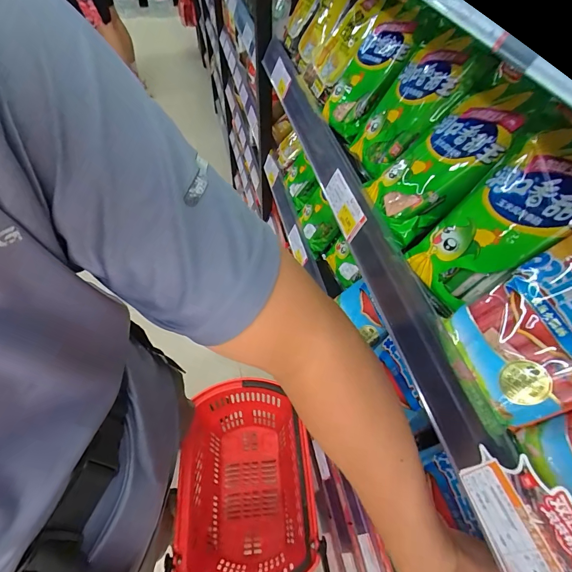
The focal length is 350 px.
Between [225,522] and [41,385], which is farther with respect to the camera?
[225,522]

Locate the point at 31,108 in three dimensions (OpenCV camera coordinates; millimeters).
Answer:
(-94, -66, 127)

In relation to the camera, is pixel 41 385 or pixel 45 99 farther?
pixel 41 385

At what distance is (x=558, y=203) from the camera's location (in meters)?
0.250

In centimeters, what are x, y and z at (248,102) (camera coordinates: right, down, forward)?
(-12.8, -63.0, 118.4)

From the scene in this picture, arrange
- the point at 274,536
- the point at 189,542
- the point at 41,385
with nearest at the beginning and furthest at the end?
the point at 41,385 → the point at 189,542 → the point at 274,536

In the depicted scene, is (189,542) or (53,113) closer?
(53,113)

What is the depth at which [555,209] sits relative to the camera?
251mm

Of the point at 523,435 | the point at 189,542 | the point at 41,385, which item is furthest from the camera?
the point at 189,542

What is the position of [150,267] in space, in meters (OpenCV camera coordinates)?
(-0.069, -0.009, 0.176)

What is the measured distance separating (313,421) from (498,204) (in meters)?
0.228

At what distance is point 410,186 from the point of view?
13.71 inches

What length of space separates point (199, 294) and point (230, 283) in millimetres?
18

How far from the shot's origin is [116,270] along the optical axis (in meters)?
0.174

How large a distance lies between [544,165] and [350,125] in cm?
26.9

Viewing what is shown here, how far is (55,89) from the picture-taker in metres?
0.132

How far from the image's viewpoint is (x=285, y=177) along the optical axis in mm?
837

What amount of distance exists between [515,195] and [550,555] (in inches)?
9.58

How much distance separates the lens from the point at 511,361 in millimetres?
245

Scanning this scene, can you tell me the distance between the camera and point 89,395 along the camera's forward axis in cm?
25.0

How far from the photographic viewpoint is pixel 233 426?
1160 millimetres

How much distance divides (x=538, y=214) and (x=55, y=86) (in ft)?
1.008

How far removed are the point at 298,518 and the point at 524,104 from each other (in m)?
0.940
